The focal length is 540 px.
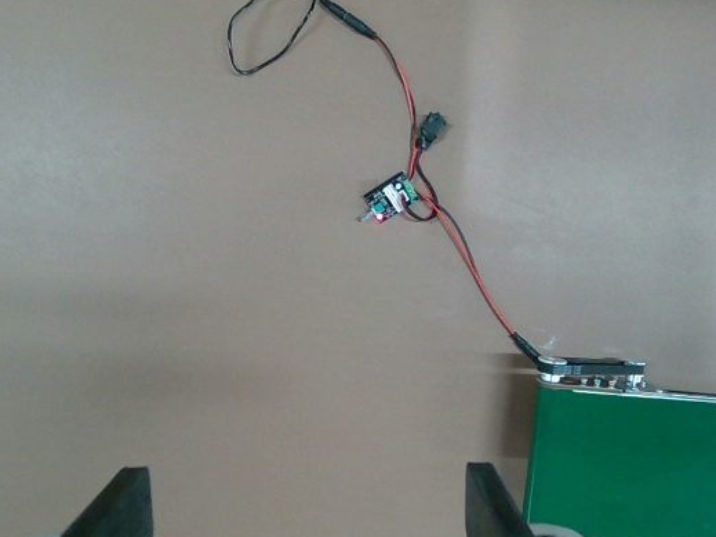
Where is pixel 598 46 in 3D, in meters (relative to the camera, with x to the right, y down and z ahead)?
(0.257, -0.238, 0.578)

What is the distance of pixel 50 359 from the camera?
0.57m

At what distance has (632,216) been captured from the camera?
0.59 meters

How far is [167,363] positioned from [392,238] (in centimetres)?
28.1

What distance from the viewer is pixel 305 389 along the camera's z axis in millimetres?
587

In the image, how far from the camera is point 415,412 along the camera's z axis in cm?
59.4

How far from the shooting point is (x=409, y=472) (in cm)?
59.8

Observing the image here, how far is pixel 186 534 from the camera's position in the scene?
1.938 feet

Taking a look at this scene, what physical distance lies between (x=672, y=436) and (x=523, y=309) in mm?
189

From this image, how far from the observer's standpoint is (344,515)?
0.60 meters

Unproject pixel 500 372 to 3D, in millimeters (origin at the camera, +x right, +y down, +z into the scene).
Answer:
(158, 115, 595)

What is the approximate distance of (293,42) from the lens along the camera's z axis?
564 millimetres

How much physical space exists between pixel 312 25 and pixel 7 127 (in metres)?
0.34

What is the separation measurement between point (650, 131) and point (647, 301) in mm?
186

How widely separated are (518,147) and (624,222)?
0.14m

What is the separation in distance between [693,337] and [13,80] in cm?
79.1

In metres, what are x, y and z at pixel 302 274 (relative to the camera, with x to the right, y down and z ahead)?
(-0.060, 0.006, 0.580)

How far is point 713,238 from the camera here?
1.956 ft
